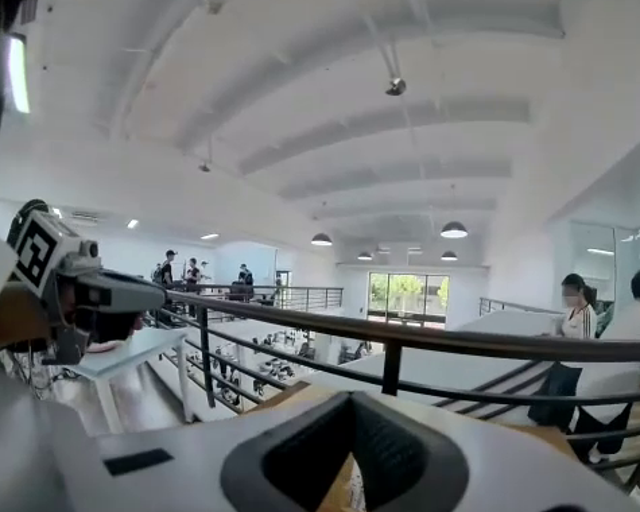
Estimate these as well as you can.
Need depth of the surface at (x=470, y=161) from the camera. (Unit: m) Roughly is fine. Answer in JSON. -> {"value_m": 3.15}
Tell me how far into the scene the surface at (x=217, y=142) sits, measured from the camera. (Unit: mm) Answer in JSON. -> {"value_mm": 3614}
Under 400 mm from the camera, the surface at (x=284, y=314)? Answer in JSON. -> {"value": false}
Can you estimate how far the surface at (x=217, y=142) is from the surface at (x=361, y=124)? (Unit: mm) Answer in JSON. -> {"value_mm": 2617}
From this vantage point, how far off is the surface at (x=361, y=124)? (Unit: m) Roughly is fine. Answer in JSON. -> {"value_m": 3.07}
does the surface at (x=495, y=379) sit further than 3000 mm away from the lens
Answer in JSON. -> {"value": false}
